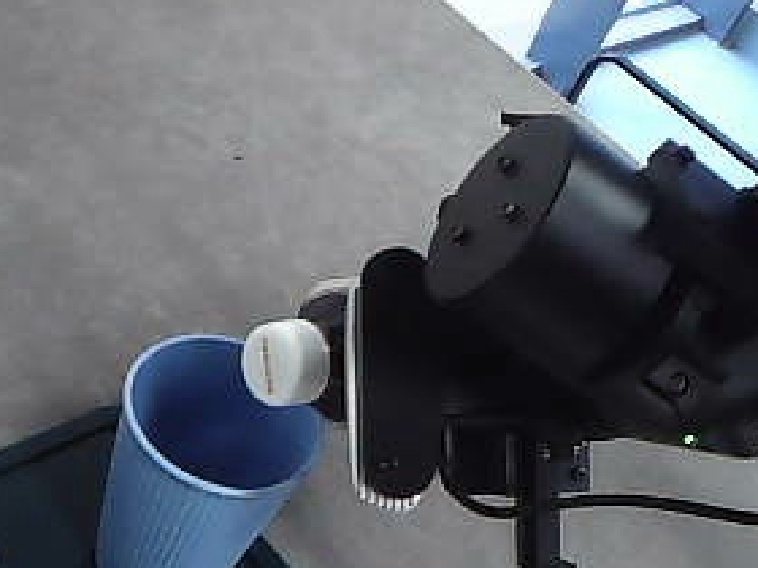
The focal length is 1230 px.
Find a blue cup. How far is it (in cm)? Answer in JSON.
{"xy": [228, 493], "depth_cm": 47.5}
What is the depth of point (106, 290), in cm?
70.3
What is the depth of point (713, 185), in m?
0.344
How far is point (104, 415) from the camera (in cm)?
62.7
